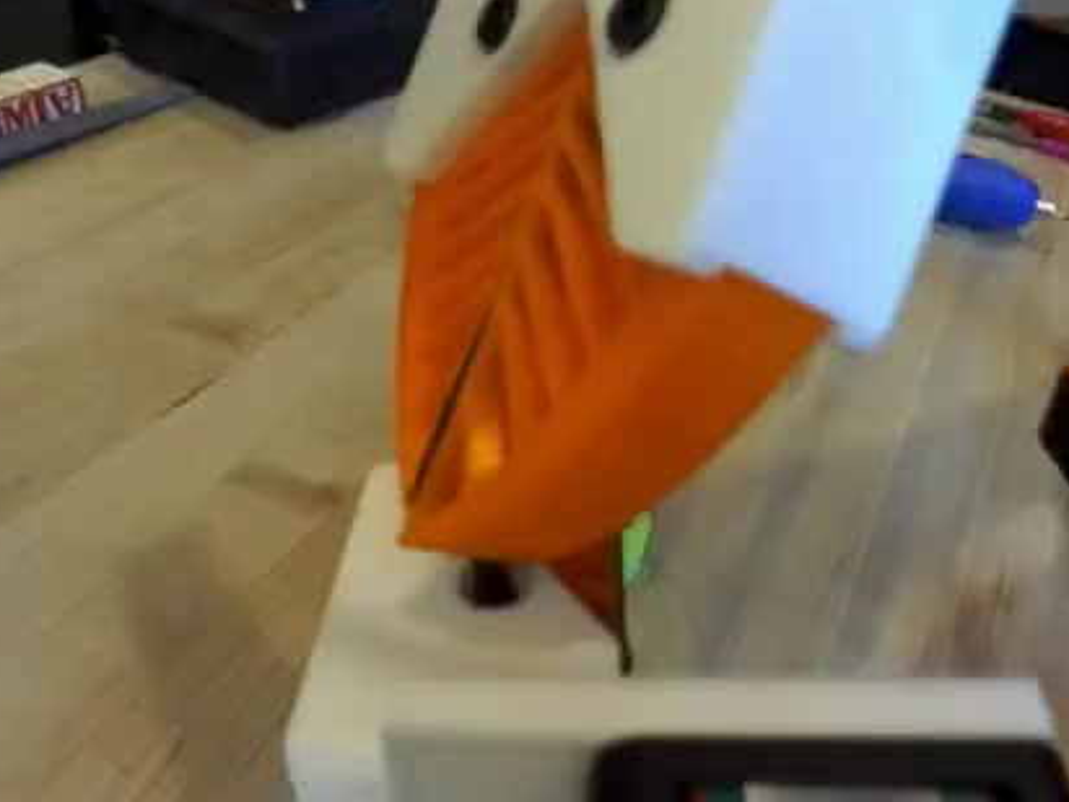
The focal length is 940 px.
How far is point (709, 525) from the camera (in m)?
0.388
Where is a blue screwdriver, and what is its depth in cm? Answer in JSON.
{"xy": [995, 201], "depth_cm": 62.2}
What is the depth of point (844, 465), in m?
0.431
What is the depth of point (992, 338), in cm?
53.7
